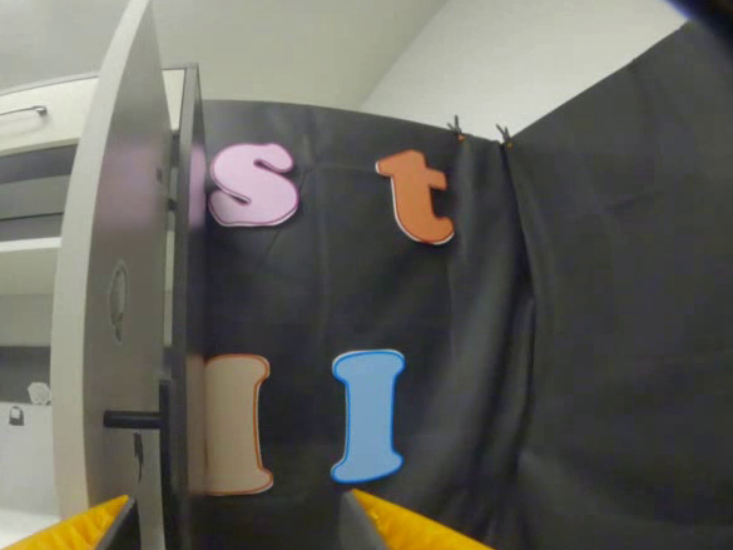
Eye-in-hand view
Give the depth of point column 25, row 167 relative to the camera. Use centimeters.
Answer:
41.1
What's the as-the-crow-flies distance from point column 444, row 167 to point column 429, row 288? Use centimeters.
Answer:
39.2
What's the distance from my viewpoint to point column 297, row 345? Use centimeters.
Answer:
75.5
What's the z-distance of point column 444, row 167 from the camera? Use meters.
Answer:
1.029
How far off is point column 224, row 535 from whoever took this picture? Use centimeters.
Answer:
59.2
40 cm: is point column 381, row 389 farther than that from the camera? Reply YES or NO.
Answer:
YES
